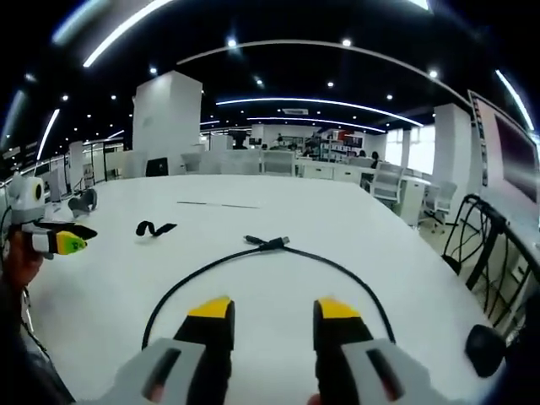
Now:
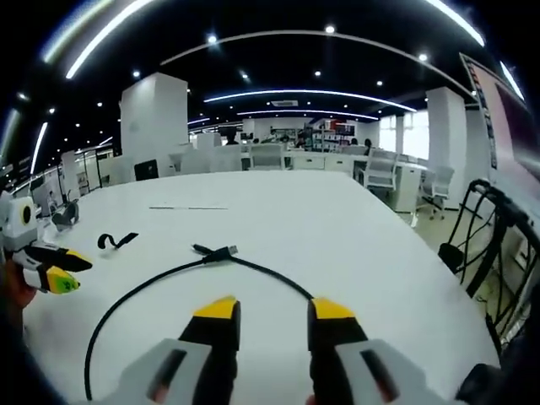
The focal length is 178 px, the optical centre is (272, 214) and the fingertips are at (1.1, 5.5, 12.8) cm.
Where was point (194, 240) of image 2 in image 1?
[237, 233]
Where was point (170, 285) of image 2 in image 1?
[224, 272]
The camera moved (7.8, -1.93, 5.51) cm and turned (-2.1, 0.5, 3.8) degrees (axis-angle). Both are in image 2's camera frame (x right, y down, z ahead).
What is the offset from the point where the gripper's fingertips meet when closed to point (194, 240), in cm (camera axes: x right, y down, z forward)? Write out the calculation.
Same point in image 1: (237, 233)
Lens distortion: too large to triangulate
Depth by eye ~ 30.6 cm
Right of the camera ~ -14.4 cm
Down from the camera ~ 4.7 cm
From the fingertips = (right, down, depth) - fingertips = (-14.4, 4.7, 30.6) - (1.1, 5.5, 12.8) = (-15.5, -0.8, 17.8) cm
Between the fingers? no
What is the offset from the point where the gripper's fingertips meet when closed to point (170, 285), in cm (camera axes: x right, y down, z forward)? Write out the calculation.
Same point in image 1: (224, 272)
Lens distortion: too large to triangulate
Depth by eye ~ 19.5 cm
Right of the camera ~ -13.4 cm
Down from the camera ~ 9.4 cm
From the fingertips = (right, down, depth) - fingertips = (-13.4, 9.4, 19.5) - (1.1, 5.5, 12.8) = (-14.5, 3.9, 6.7) cm
Between the fingers? no
